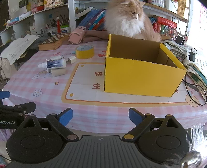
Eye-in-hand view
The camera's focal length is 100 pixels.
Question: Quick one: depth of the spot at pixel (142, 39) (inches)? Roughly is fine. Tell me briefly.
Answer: Somewhere near 14 inches.

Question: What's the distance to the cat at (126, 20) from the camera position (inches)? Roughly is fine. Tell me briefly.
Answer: Approximately 13 inches.

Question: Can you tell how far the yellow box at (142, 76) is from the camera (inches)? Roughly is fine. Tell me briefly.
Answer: I'd say 9 inches.

